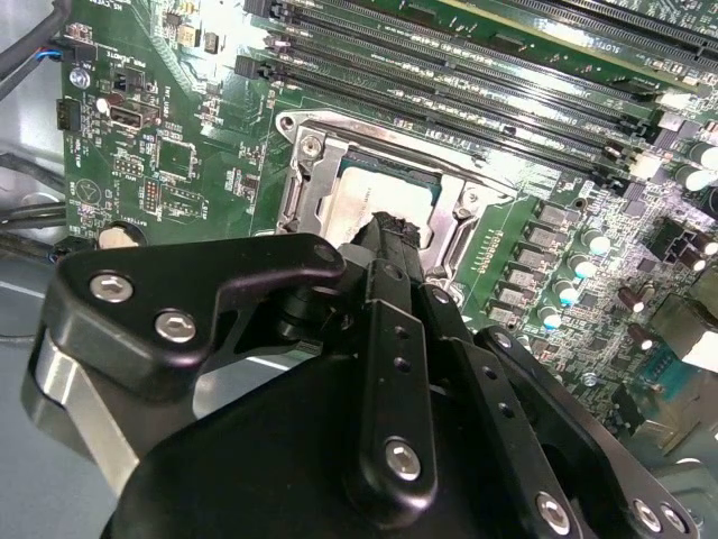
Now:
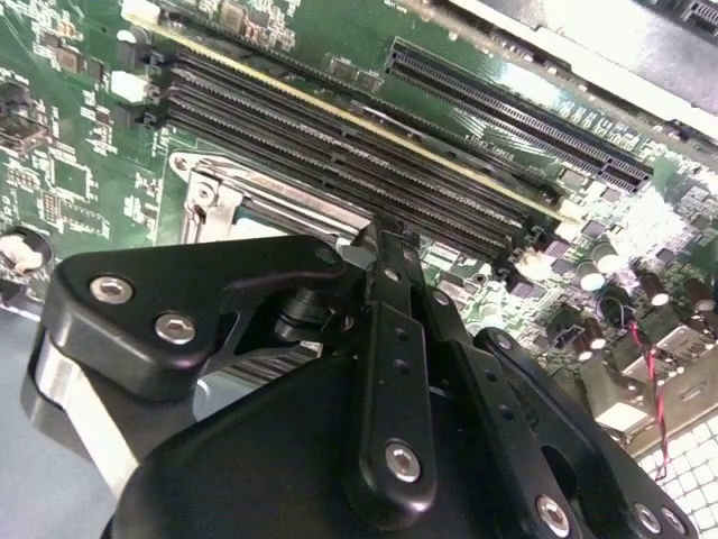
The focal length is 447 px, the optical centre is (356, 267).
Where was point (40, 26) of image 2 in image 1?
[163, 8]
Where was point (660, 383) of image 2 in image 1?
out of view
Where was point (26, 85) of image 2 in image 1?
[142, 69]
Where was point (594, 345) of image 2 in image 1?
[707, 250]
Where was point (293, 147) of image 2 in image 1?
[397, 88]
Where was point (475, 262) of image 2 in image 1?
[573, 185]
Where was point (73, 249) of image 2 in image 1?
[169, 238]
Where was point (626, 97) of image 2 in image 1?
out of view
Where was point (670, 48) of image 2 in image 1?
out of view
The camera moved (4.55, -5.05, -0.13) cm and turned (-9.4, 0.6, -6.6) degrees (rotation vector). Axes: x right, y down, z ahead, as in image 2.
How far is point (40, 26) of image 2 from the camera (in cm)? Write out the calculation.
Same point in image 1: (163, 8)
Lens distortion: small
Corrected for the turn = (163, 8) rotated by (9.4, -0.6, 6.6) degrees = (172, -128)
Shift in y = -128 - 26 = -154 px
Pixels from centre = -128 - 267 = -395 px
Depth = (focal length × move down - pixels from centre × move ahead) / shift = (447 × (-5.05) - (-395) × (-0.13)) / (-154) = (-2257.35 - 51.35) / (-154) = -2308.7 / (-154) = 15.0 cm
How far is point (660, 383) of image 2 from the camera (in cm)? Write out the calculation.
Same point in image 1: out of view, so can't triangulate
Depth ≈ 17.8 cm
